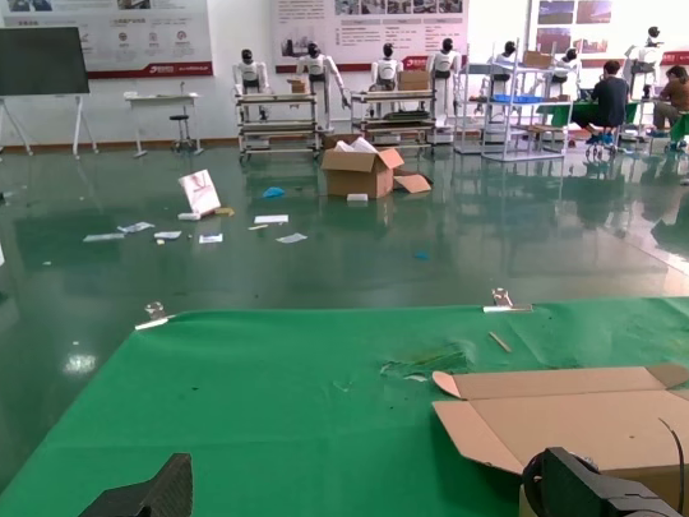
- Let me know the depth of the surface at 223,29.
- The surface at 223,29 sits about 5.5 m away.
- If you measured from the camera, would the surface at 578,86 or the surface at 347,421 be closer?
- Closer: the surface at 347,421
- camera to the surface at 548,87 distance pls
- Looks like 5.3 m.
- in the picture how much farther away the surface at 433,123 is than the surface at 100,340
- Estimated 3.4 m.
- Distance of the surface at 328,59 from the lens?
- Close to 5.5 m.
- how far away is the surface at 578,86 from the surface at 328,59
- Around 2.8 m, point to point.
